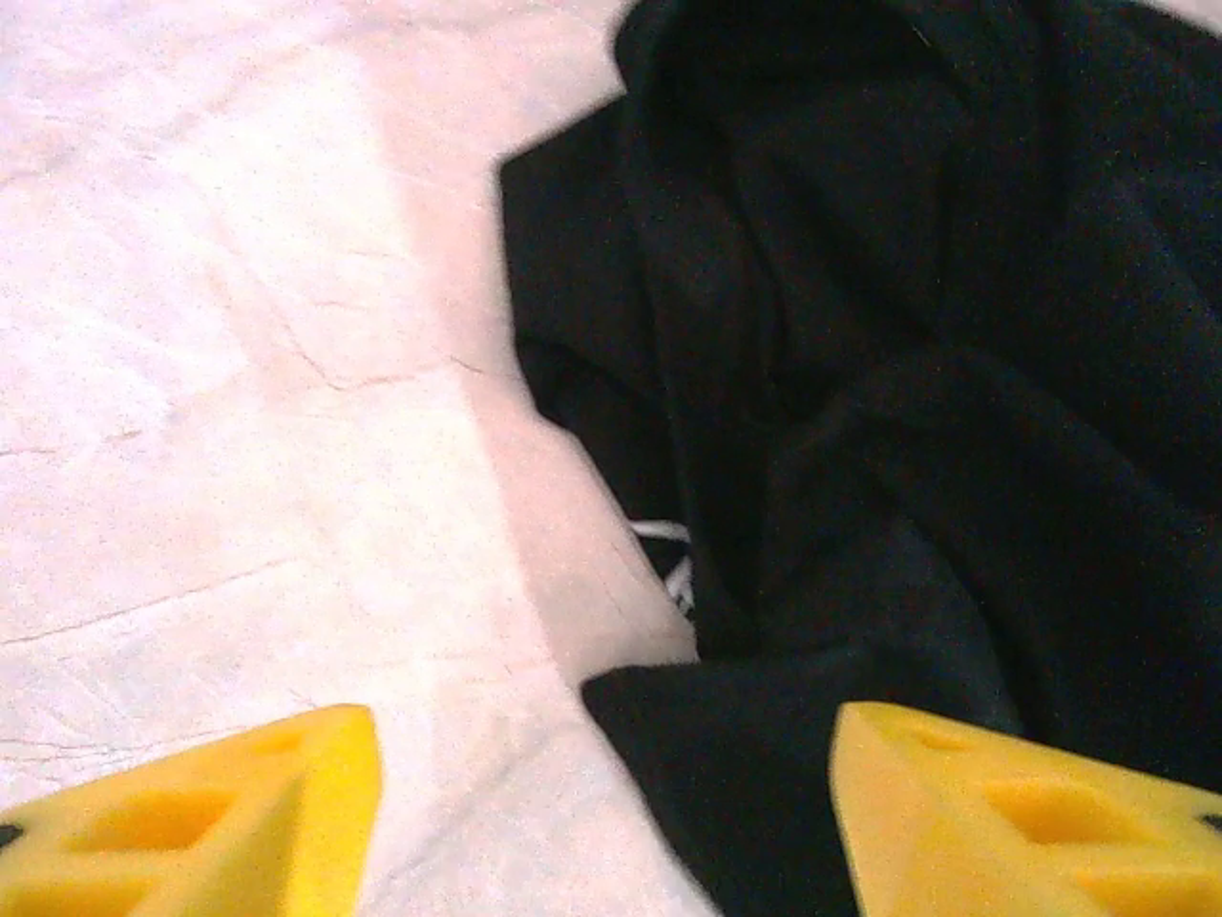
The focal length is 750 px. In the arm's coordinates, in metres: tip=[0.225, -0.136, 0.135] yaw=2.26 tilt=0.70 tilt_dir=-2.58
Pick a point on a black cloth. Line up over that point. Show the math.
Black cloth: pixel (867, 281)
Going straight down, the gripper lands at: (558, 692)
Error right in the picture ~ 0.078 m
Error up in the picture ~ 0.102 m
Picture right, in the arm's axes = (cos(yaw), sin(yaw)) = (cos(2.26), sin(2.26)) = (-0.636, 0.772)
Picture up, in the arm's axes = (-sin(yaw), cos(yaw)) = (-0.772, -0.636)
Move = error right * picture right + error up * picture up = 0.078 * (-0.636, 0.772) + 0.102 * (-0.772, -0.636) = (-0.128, -0.005) m
Target = tip + move = (0.225, -0.136) + (-0.128, -0.005) = (0.097, -0.141) m
Distance to move = sqrt((-0.128)**2 + (-0.005)**2) = 0.128 m
Lined up to begin with (within 0.02 m)? 0.128 >= 0.02, so no
